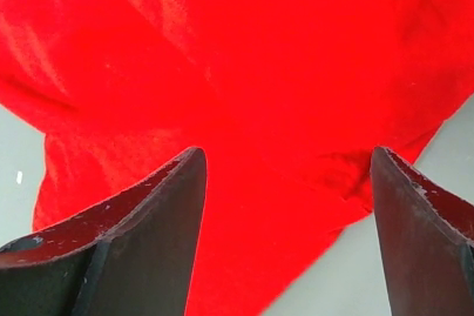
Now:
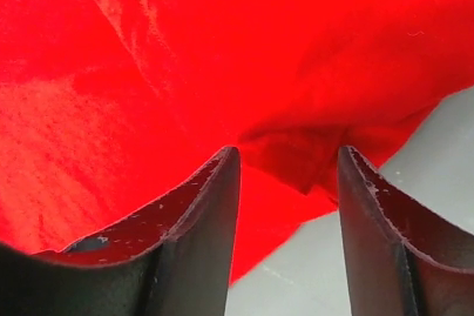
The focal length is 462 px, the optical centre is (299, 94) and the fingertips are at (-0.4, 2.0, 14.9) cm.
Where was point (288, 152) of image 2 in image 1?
[333, 170]
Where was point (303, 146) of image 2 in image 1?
[341, 166]
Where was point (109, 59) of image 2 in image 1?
[209, 112]
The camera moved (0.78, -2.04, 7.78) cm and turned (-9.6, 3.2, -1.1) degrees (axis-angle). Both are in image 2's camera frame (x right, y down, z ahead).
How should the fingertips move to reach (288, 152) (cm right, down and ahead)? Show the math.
Same point in image 1: (333, 170)
Lens distortion: small
Without the rotation = (333, 170) rotated by (9.6, -3.2, 1.1) degrees = (306, 92)
Parallax in y = 92 - 152 = -60 px
Pixels from centre = 92 - 94 = -2 px
Depth = (focal length * move down - pixels from centre * move ahead) / parallax = (462 * (-2.04) - (-2) * 7.78) / (-60) = (-942.48 - (-15.56)) / (-60) = -926.92 / (-60) = 15.4 cm
Right of the camera = (x - centre x) * depth / focal length = (288 - 299) * 15.4 / 462 = -0.4 cm
Down from the camera = (y - centre y) * depth / focal length = (152 - 94) * 15.4 / 462 = 1.9 cm
From the fingertips = (right, down, depth) - fingertips = (-0.4, 1.9, 15.4) - (-0.4, 2.0, 14.9) = (0.0, -0.1, 0.5) cm
Between the fingers? yes
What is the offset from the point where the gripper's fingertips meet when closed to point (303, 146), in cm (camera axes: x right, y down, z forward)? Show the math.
Same point in image 1: (341, 166)
Lens distortion: small
Without the rotation = (341, 166) rotated by (9.6, -3.2, 1.1) degrees = (314, 88)
Parallax in y = 88 - 146 = -58 px
Pixels from centre = 88 - 94 = -6 px
Depth = (focal length * move down - pixels from centre * move ahead) / parallax = (462 * (-2.04) - (-6) * 7.78) / (-58) = (-942.48 - (-46.68)) / (-58) = -895.8 / (-58) = 15.4 cm
Right of the camera = (x - centre x) * depth / focal length = (303 - 299) * 15.4 / 462 = 0.1 cm
Down from the camera = (y - centre y) * depth / focal length = (146 - 94) * 15.4 / 462 = 1.7 cm
From the fingertips = (right, down, depth) - fingertips = (0.1, 1.7, 15.4) - (-0.4, 2.0, 14.9) = (0.5, -0.3, 0.5) cm
Between the fingers? maybe
